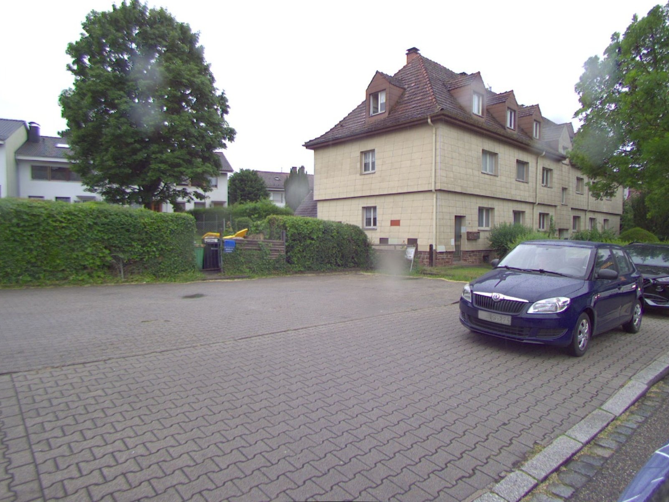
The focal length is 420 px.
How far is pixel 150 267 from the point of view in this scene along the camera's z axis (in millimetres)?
12166

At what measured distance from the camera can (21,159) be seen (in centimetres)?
3652

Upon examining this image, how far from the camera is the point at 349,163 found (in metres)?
21.0

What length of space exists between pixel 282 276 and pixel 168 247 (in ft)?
12.8

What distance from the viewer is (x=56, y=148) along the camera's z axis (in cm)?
3881

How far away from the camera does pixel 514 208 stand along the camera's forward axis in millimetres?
22085

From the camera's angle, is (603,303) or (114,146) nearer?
(603,303)

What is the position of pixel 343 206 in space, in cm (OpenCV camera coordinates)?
(48, -222, 2173)

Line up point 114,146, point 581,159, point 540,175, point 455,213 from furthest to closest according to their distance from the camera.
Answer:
point 114,146 > point 540,175 > point 455,213 > point 581,159

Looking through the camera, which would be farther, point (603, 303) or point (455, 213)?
point (455, 213)

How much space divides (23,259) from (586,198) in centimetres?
3233

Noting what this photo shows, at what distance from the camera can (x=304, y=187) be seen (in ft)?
122

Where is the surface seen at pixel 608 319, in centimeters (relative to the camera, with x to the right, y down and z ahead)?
(383, 92, 579)

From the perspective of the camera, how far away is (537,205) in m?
23.9

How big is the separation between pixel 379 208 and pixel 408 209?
1694 mm

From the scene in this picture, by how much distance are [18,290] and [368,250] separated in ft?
41.5

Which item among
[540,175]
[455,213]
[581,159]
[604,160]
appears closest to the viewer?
[604,160]

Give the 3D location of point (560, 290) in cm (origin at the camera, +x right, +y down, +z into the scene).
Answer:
(286, 47, 525)

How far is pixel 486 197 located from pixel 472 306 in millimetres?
15692

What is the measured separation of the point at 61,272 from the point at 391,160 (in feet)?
44.4

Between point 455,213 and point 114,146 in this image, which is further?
point 114,146

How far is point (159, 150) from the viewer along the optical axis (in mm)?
26582

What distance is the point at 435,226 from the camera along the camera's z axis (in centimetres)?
1752
